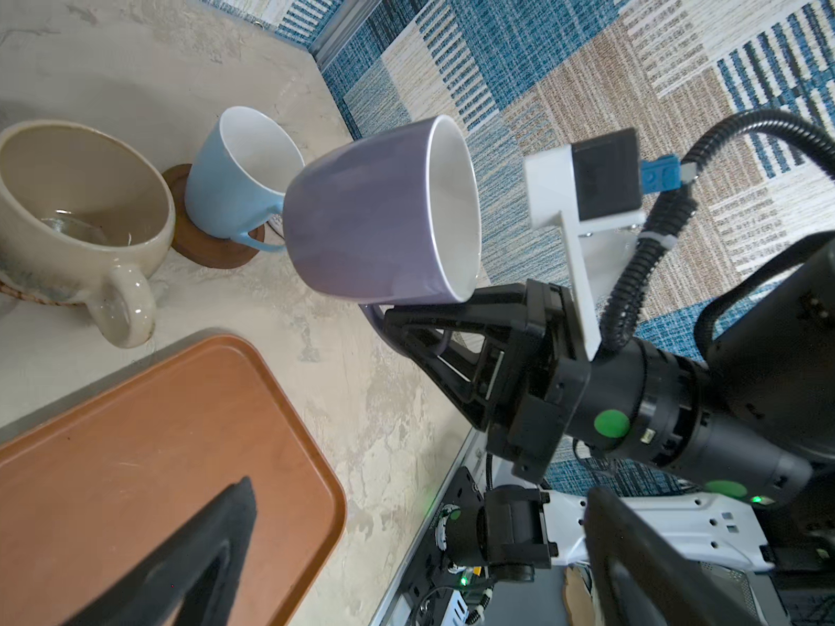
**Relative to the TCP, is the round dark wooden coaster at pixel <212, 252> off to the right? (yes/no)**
no

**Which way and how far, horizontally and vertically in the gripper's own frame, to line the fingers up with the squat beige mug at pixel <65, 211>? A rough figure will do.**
In the gripper's own frame, pointing the fingers straight at the squat beige mug at pixel <65, 211> calls for a shift of 267 mm left and 26 mm up.

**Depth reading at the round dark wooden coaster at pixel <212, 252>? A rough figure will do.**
It's roughly 356 mm from the lens.

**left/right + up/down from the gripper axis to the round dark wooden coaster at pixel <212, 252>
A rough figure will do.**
Move the gripper 203 mm left and 29 mm down.

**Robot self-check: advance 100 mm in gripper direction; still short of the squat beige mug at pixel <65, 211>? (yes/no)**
yes

